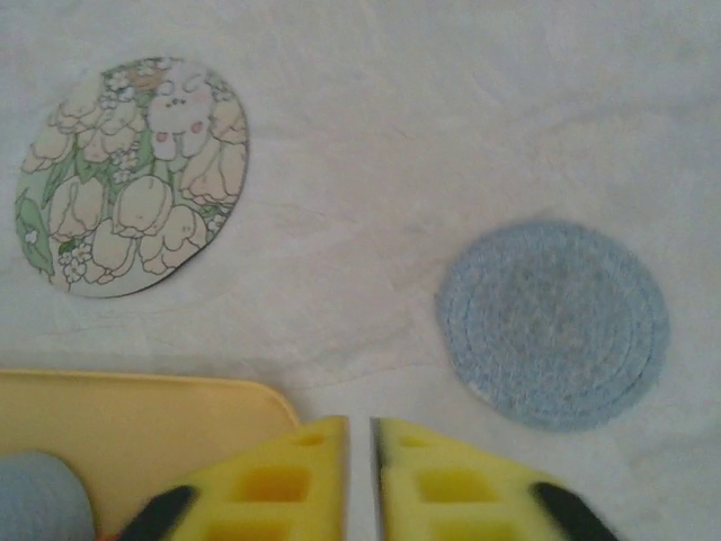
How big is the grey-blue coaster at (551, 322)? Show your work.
Actual span ≈ 10.8 cm
Edge pixels: (465, 250), (642, 395)
Apparent span = √((642 - 465)² + (395 - 250)²) = 229 px
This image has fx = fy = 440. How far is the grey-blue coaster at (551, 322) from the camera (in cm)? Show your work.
Depth = focal length × actual span / apparent span = 440 × 10.8 / 229 = 20.8 cm
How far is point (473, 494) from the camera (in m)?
0.07
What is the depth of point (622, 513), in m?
0.20
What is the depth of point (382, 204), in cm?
25.8
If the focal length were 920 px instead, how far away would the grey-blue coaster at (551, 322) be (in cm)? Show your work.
Depth = focal length × actual span / apparent span = 920 × 10.8 / 229 = 43.4 cm
